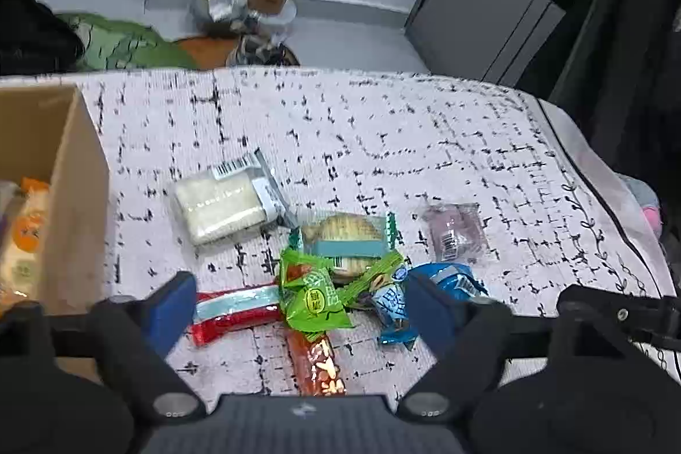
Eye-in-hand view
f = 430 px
The pale cracker pack located at (224, 205) remains still. In the picture, must the red wrapper located at (235, 314) travel down or up to get to it?
A. up B. down
=> A.
Which way, left or right, should the green packet located at (313, 297) be dragged across the image to reach the small purple sweet located at (455, 233)?
A. right B. left
=> A.
Which way, left or right, should the small purple sweet located at (455, 233) be dragged across the image to reach the orange bar located at (316, 363)?
A. right B. left
=> B.
Down or up: in the picture, where is the pale cracker pack located at (224, 205) compared with the green packet located at (313, 297)?
A. up B. down
=> A.
Is the width of the pale cracker pack located at (224, 205) over 40mm?
A. No B. Yes
=> B.
With the small purple sweet located at (455, 233) as the fixed target, is the cardboard box located at (82, 161) moved down or up in the image?
A. down B. up
=> A.
Determine whether the pale cracker pack located at (224, 205) must move left or right to become horizontally centred in the image.
A. left B. right
=> B.
